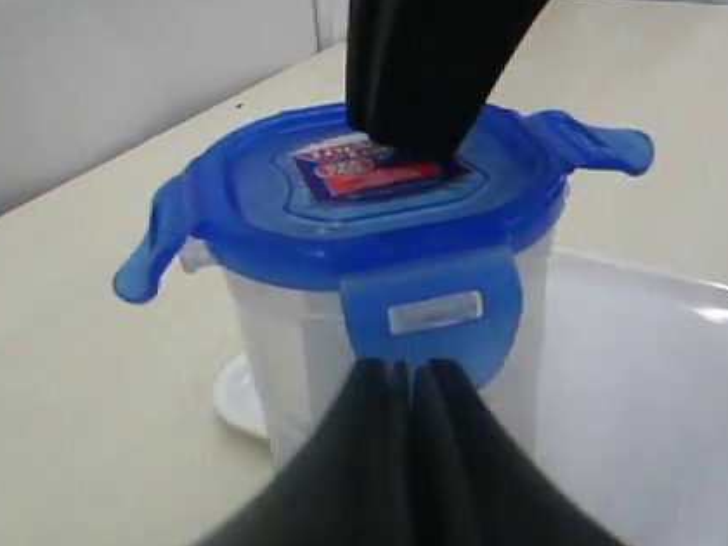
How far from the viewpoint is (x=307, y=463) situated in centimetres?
9.1

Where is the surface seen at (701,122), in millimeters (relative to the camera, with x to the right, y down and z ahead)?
(253, -113, 623)

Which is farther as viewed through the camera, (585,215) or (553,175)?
(585,215)

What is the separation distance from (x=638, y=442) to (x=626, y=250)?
0.510 feet

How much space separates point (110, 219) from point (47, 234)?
0.04m

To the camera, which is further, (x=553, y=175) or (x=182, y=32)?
(x=182, y=32)

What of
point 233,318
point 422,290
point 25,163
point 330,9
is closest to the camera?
point 422,290

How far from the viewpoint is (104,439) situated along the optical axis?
38.2 cm

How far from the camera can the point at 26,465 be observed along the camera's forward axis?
37.4 cm

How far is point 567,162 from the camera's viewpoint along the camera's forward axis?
0.18m

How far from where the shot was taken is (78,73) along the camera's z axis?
2.055ft

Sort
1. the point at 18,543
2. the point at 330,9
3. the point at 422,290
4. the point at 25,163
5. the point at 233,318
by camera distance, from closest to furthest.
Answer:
the point at 422,290 < the point at 18,543 < the point at 233,318 < the point at 25,163 < the point at 330,9

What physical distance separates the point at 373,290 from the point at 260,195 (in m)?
0.04

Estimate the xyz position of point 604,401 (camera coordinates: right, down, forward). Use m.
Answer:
(0.105, 0.056, 0.372)

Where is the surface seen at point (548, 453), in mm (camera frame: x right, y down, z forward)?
(76, 74, 349)

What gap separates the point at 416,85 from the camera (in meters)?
0.17

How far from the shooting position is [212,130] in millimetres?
693

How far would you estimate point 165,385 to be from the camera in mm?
411

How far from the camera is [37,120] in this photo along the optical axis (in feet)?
1.99

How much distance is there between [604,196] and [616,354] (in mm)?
165

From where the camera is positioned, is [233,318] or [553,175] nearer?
[553,175]

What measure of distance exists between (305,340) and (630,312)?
29.3cm

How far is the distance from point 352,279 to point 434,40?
0.05m
